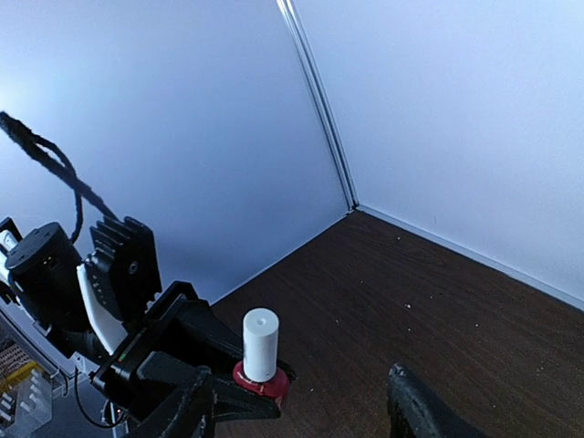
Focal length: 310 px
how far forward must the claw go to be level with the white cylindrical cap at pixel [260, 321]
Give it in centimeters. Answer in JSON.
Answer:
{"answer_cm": 3.5}
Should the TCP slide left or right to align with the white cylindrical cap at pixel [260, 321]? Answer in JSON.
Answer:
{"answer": "left"}
